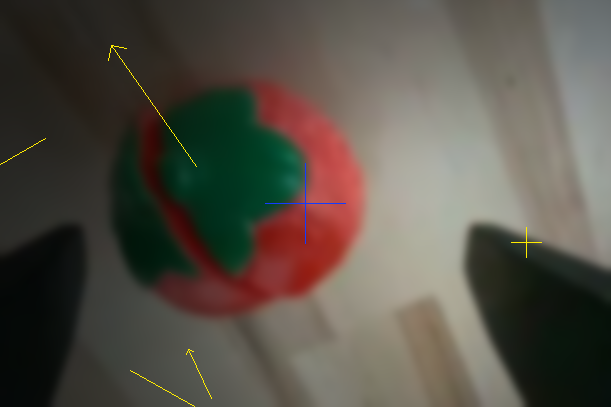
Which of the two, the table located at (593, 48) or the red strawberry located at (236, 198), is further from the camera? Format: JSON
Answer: {"value": "table"}
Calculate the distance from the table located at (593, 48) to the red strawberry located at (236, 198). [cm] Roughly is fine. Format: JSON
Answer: {"value_cm": 9}
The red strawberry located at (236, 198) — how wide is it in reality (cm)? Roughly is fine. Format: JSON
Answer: {"value_cm": 5}
